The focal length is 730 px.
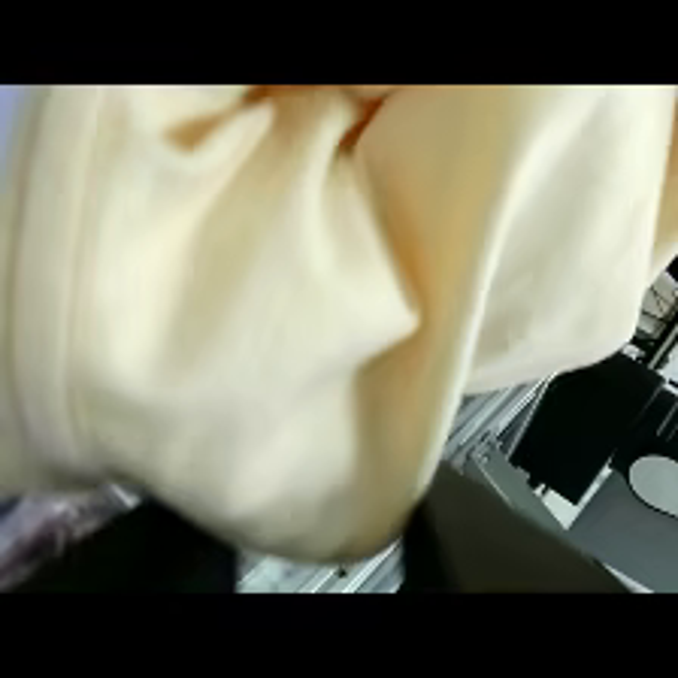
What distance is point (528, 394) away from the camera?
570 millimetres

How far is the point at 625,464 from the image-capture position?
0.602 metres

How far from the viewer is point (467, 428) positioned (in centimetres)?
52.1

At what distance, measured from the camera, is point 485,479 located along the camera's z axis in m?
0.501

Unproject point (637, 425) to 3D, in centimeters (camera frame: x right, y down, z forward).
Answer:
(26.4, 6.1, 59.7)

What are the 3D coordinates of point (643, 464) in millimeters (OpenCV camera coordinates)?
(268, 94, 596)

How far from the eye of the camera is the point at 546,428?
0.637 metres

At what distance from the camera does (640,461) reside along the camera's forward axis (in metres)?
0.596

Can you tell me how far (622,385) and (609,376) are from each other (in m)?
0.012

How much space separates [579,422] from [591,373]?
42 mm

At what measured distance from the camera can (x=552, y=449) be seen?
64.1cm

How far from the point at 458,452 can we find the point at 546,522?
74 millimetres

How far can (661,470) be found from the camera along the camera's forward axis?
23.33 inches

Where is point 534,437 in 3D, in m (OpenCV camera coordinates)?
(0.195, 0.078, 0.650)

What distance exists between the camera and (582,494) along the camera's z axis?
2.105 ft
